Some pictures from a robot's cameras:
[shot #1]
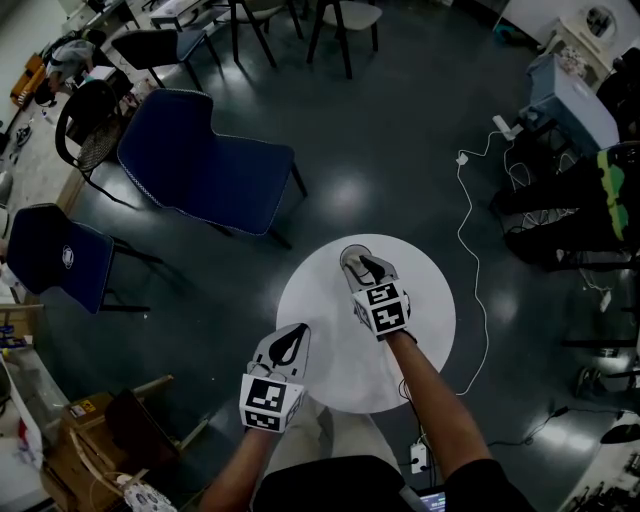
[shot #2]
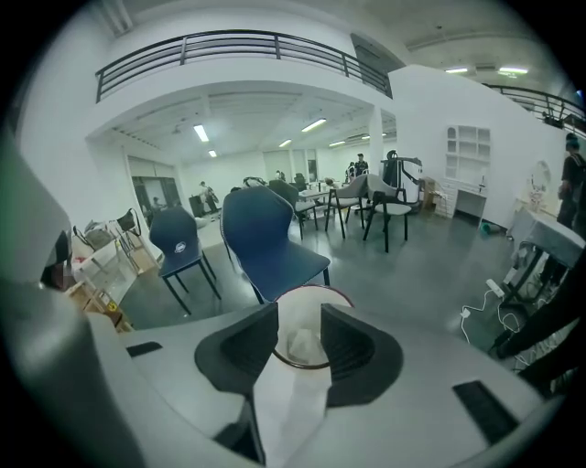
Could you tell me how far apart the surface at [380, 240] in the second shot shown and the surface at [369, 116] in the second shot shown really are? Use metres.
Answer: 3.71 m.
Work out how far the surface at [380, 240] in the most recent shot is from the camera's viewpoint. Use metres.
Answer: 1.87 m.
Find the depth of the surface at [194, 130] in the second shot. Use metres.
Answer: 3.04 m.
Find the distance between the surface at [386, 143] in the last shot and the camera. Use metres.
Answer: 5.99 m.
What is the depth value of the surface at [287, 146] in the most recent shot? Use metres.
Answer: 6.50 m.
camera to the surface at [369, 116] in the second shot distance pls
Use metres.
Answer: 2.91 m.
